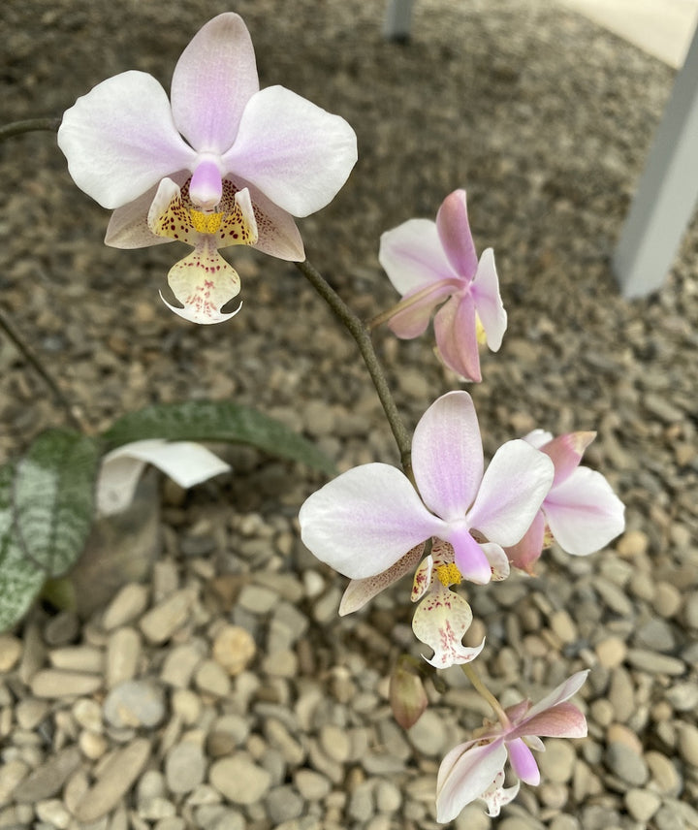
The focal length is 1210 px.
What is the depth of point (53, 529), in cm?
40.4
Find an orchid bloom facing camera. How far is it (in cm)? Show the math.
Location: (206, 161)
Endpoints: (58, 135), (340, 187)
Apparent span = √((340 − 58)² + (187 − 135)²) = 287 px
True span ≈ 6.6 cm
Depth = focal length × true span / apparent span = 1210 × 6.6 / 287 = 27.8 cm
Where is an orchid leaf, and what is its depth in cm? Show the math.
Location: (217, 430)
Endpoints: (120, 418), (332, 462)
Apparent span = √((332 − 120)² + (462 − 418)²) = 217 px
True span ≈ 8.1 cm
Depth = focal length × true span / apparent span = 1210 × 8.1 / 217 = 45.2 cm
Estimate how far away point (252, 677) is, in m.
0.44
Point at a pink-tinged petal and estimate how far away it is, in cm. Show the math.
Location: (364, 520)
Endpoints: (301, 533), (425, 508)
Apparent span = √((425 − 301)² + (533 − 508)²) = 126 px
True span ≈ 2.8 cm
Depth = focal length × true span / apparent span = 1210 × 2.8 / 126 = 26.9 cm
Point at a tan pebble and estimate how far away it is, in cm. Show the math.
Location: (113, 781)
Endpoints: (80, 820), (146, 741)
Apparent span = √((146 − 80)² + (820 − 741)²) = 103 px
True span ≈ 3.5 cm
Depth = focal length × true span / apparent span = 1210 × 3.5 / 103 = 41.1 cm
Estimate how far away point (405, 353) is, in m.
0.61
